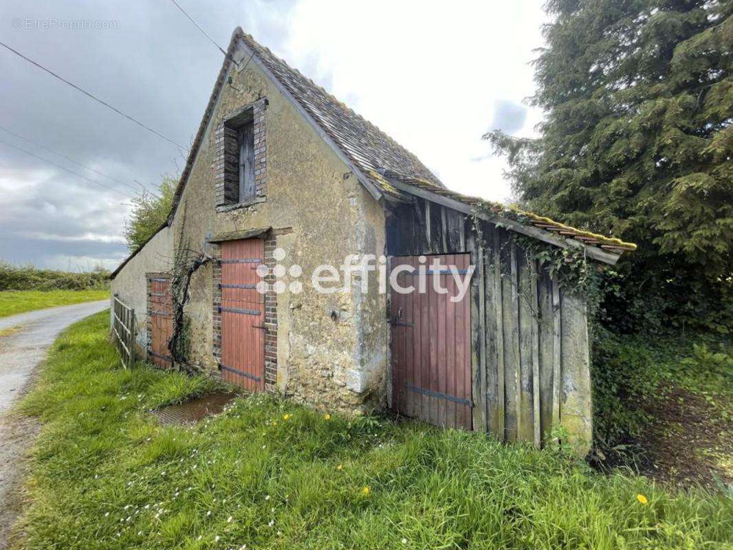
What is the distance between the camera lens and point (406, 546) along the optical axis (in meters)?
2.14

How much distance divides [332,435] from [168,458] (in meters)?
1.92

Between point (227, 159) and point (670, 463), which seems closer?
point (670, 463)

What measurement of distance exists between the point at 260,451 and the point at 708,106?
9643mm

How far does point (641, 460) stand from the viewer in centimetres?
378

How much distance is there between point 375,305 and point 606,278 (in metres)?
6.96

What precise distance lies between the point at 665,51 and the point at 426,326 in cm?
857

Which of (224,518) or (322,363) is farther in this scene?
(322,363)

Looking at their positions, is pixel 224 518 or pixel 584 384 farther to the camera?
pixel 584 384

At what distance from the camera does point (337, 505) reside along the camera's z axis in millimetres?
2646

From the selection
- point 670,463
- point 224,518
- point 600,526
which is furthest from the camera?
point 670,463

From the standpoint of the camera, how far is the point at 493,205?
3.47 metres

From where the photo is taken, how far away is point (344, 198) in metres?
4.29

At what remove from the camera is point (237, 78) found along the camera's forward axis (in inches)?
231

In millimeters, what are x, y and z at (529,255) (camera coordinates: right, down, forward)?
(1839, -221, 3426)

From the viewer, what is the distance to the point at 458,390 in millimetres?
4000

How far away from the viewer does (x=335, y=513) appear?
255 centimetres

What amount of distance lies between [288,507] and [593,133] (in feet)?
31.2

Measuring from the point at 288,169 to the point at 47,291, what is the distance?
103 feet

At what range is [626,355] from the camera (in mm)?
6512

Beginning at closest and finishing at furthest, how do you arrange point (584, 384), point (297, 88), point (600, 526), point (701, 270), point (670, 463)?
point (600, 526) < point (584, 384) < point (670, 463) < point (297, 88) < point (701, 270)

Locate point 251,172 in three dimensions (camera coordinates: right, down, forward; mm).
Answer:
(-2273, -2029, 6004)

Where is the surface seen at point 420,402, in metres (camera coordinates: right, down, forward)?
(0.77, 1.81, 4.32)
